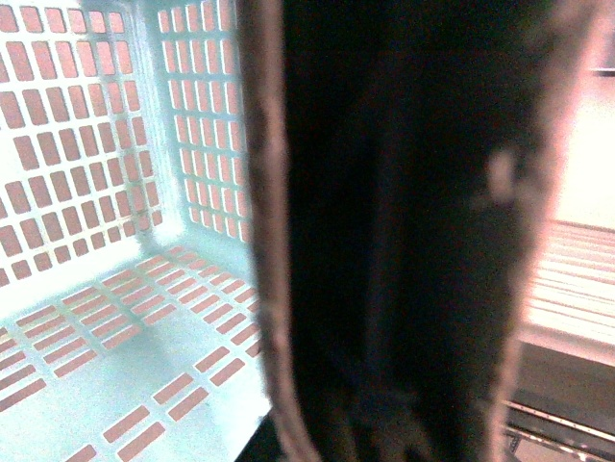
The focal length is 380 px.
is there a dark blurred bar here
Yes
Which sits in front relative to the camera, the point at (370, 126) or the point at (94, 353)?
The point at (370, 126) is in front.
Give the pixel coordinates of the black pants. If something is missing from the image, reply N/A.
N/A
Tell me if the point at (321, 208) is nearer to the camera than 40 mm.
No
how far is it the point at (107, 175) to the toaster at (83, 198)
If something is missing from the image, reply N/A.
N/A
